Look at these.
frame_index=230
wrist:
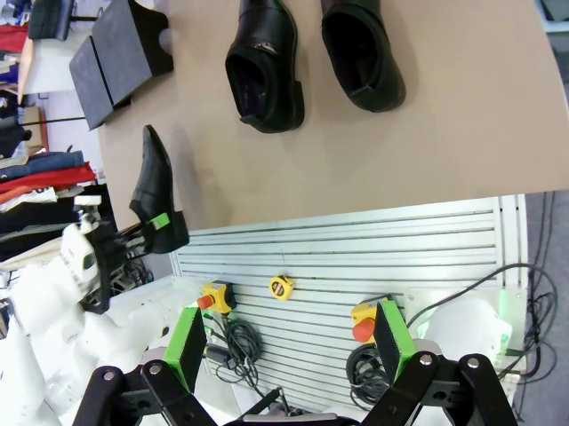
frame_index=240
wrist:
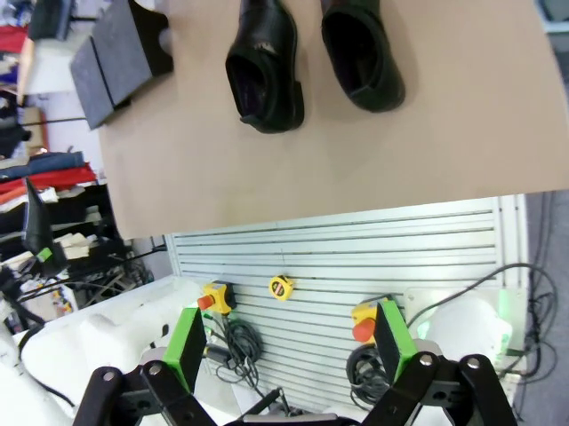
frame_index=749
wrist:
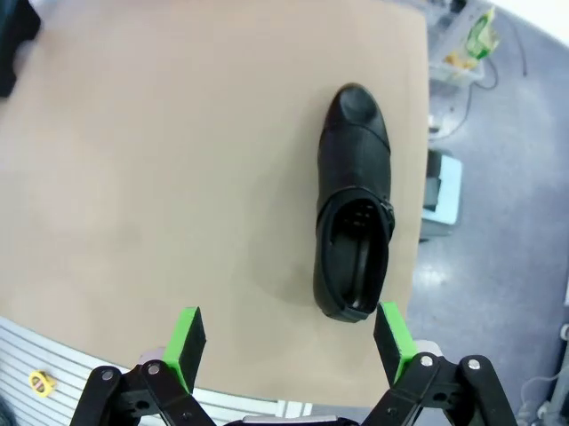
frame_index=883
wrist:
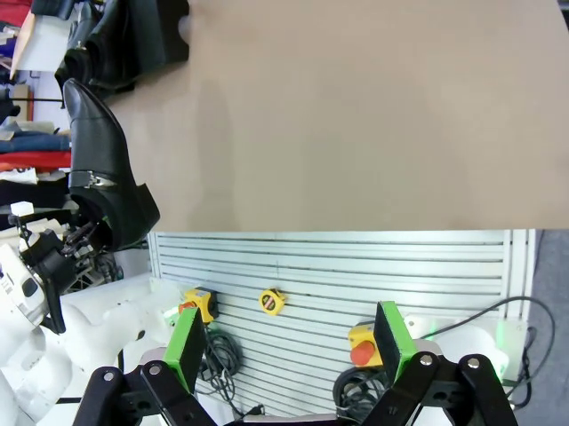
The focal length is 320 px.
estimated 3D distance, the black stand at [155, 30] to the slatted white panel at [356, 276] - 0.652 m
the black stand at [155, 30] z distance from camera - 0.550 m
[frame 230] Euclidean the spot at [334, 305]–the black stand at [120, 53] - 0.788 m
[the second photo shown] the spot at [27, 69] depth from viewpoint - 2.224 m
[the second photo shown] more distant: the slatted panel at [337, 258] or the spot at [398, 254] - the slatted panel at [337, 258]
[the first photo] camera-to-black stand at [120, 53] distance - 0.637 m
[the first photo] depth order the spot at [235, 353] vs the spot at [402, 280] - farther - the spot at [235, 353]
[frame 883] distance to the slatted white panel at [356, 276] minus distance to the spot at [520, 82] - 0.320 m
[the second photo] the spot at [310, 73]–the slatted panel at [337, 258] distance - 0.383 m
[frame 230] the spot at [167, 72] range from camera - 0.647 m
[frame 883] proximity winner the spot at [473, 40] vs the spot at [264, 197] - the spot at [473, 40]
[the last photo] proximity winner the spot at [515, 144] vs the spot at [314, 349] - the spot at [515, 144]
